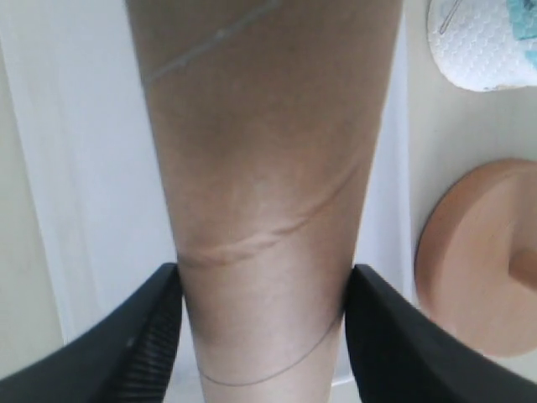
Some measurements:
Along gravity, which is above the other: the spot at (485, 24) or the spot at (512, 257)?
The spot at (485, 24).
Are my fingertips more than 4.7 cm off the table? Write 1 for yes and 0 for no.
1.
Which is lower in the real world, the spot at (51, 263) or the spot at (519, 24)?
The spot at (51, 263).
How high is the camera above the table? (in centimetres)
21.9 cm.
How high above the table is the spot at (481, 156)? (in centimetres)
0.0 cm.
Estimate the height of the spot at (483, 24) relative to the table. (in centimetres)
4.4 cm.
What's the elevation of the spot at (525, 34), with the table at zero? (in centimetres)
6.6 cm.
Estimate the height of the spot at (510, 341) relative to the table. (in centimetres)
1.9 cm.
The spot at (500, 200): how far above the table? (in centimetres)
2.0 cm.
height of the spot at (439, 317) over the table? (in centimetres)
1.7 cm.
